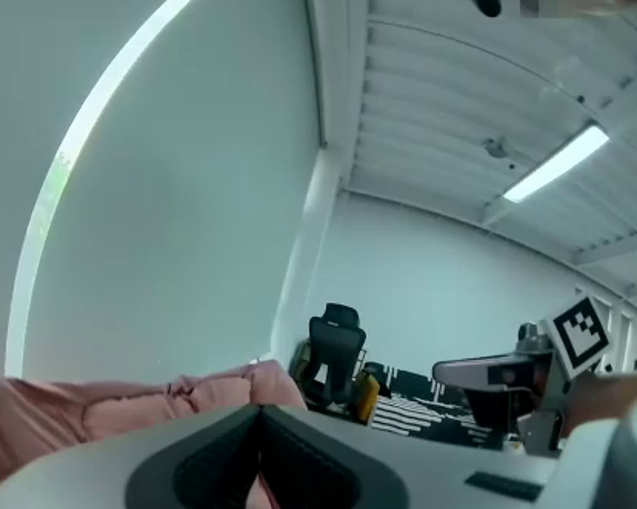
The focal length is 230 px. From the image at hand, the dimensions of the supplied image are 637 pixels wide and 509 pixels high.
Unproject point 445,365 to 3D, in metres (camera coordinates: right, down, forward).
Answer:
(0.149, 0.117, 0.240)

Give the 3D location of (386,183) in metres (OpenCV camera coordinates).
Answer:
(0.891, -0.911, 3.066)

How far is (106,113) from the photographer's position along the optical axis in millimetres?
238

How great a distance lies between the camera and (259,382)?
479mm

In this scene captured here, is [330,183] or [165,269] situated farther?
[330,183]

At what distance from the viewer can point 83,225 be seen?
0.774ft

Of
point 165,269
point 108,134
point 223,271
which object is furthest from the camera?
point 223,271

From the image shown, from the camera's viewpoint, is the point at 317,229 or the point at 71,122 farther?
the point at 317,229

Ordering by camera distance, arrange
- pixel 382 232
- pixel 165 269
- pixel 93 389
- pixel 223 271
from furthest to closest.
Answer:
pixel 382 232 → pixel 223 271 → pixel 165 269 → pixel 93 389

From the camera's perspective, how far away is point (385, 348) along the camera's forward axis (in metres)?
2.614

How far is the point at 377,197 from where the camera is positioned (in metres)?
3.085

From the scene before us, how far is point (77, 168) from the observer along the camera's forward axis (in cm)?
21.1

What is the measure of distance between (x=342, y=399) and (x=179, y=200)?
72.62 inches

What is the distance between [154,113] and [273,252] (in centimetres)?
106.3

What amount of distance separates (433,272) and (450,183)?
106.8 cm

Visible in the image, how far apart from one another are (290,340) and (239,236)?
1241 mm

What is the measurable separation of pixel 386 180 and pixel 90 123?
3186 mm

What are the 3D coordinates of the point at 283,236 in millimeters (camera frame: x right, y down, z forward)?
(-223, -125, 1531)

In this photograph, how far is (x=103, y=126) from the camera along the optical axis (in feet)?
0.783

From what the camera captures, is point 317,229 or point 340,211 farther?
point 340,211

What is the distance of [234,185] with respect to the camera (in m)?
0.724

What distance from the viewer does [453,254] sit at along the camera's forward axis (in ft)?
9.627

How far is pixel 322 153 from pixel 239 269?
1670 mm
